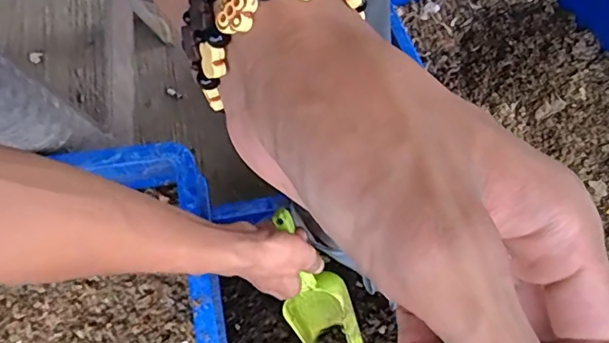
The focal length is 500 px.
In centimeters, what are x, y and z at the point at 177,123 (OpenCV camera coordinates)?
(-19.2, -7.7, 84.7)

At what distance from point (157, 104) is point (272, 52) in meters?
0.793

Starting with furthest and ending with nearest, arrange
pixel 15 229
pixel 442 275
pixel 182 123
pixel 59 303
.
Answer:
pixel 182 123 > pixel 59 303 > pixel 15 229 > pixel 442 275

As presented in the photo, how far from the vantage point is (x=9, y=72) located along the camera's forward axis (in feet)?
1.717

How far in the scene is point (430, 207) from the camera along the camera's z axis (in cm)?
9.5

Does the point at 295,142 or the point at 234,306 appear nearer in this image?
the point at 295,142

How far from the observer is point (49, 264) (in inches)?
13.40

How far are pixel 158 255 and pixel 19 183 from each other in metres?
0.106

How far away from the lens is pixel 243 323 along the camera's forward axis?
0.664 meters

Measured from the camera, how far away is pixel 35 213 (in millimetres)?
335

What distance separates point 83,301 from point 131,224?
0.825 ft

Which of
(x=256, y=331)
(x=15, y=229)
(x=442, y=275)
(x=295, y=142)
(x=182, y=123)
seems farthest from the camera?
(x=182, y=123)

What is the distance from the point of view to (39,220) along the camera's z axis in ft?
1.101

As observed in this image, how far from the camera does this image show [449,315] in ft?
0.311

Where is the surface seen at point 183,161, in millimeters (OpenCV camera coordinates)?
(-124, -12, 578)

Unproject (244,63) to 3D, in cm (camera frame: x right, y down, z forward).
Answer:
(-1.4, -2.7, 12.9)

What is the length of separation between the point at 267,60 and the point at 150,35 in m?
0.845

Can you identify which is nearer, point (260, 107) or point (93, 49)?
point (260, 107)

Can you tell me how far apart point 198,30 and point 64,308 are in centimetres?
53.1

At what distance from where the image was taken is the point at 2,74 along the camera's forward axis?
0.514 m

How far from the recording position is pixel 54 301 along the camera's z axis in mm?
593

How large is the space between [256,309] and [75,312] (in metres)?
0.200

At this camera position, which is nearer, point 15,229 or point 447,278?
point 447,278
